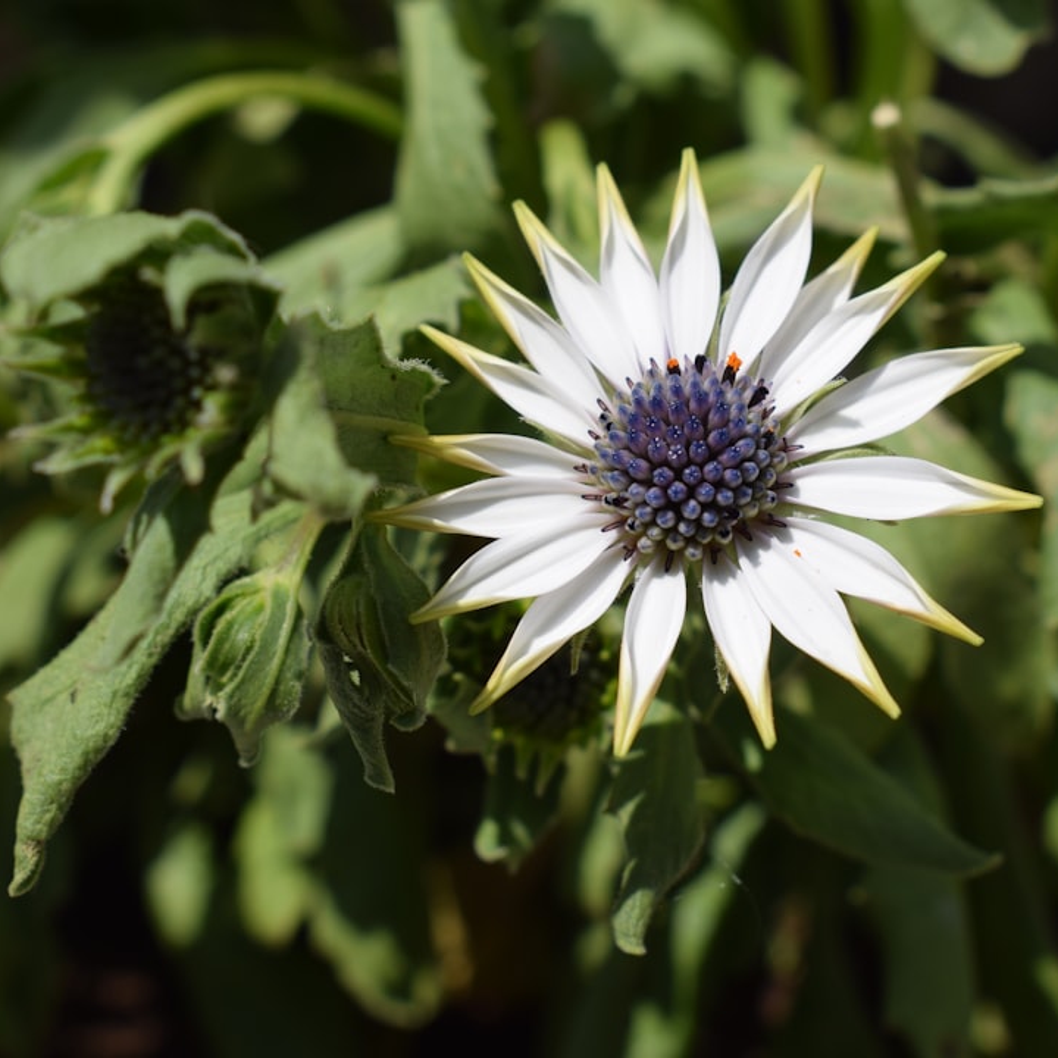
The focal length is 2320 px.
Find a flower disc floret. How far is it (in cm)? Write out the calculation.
Position in the image: (688, 459)
Edges: (644, 554), (736, 357)
Apparent span = √((736 - 644)² + (554 - 357)²) = 217 px
Actual span ≈ 2.0 cm
Depth = focal length · actual span / apparent span = 2320 · 2.0 / 217 = 21.4 cm
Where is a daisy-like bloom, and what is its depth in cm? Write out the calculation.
Position in the image: (698, 456)
Edges: (393, 522), (1017, 351)
Apparent span = √((1017 - 393)² + (522 - 351)²) = 647 px
Actual span ≈ 6.0 cm
Depth = focal length · actual span / apparent span = 2320 · 6.0 / 647 = 21.5 cm
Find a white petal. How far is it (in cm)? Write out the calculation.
Position in the image: (898, 491)
Edges: (789, 478), (1041, 500)
Apparent span = √((1041 - 789)² + (500 - 478)²) = 253 px
Actual span ≈ 2.2 cm
Depth = focal length · actual span / apparent span = 2320 · 2.2 / 253 = 20.2 cm
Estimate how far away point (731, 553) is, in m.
0.215
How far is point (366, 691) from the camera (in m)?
0.212
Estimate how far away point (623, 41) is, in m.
0.314
